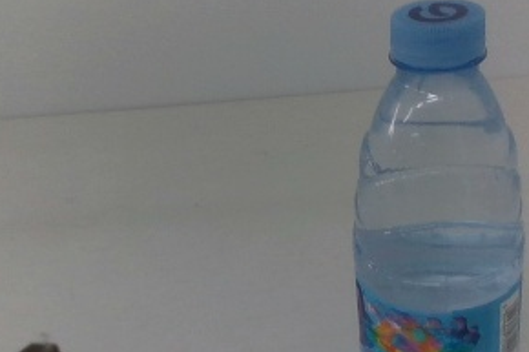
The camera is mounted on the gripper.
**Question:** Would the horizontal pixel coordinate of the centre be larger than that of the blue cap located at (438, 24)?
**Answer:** no

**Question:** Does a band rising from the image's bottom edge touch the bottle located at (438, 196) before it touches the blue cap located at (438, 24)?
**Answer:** yes

